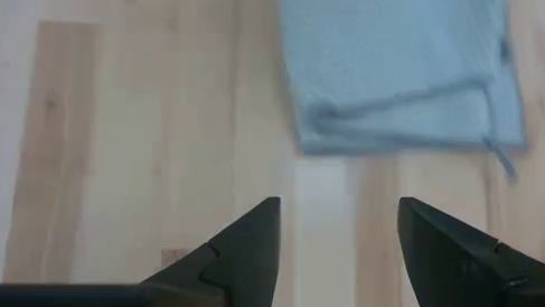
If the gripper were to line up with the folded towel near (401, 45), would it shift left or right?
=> Right.
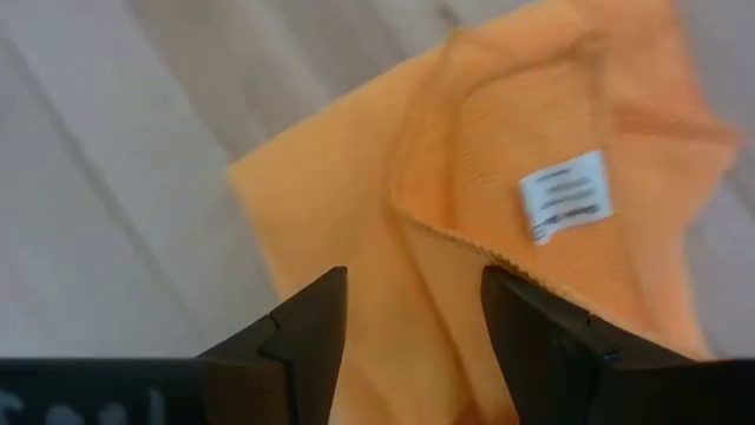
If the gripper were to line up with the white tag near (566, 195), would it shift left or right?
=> Right.
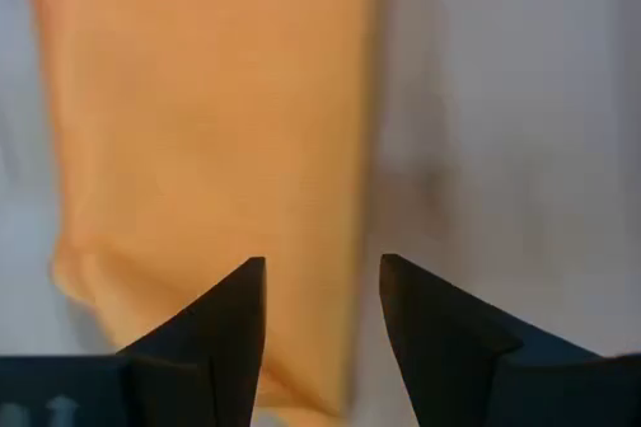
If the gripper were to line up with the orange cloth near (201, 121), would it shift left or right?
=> Left.
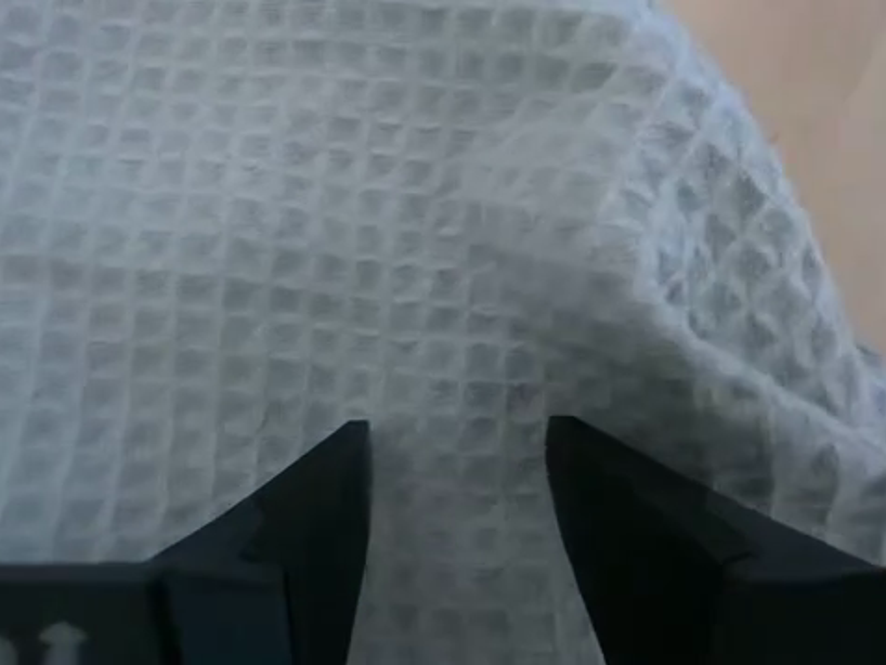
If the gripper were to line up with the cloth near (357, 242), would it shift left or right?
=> Left.
